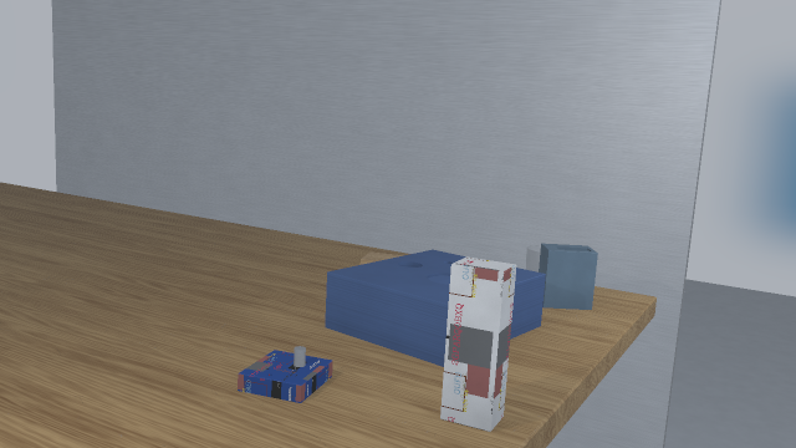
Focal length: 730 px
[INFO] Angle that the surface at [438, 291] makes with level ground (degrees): 0°
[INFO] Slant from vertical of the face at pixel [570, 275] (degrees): 0°
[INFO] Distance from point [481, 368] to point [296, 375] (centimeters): 16.2 cm
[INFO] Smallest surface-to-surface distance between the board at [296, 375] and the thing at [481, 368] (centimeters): 11.4 cm
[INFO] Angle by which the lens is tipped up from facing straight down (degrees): 80°
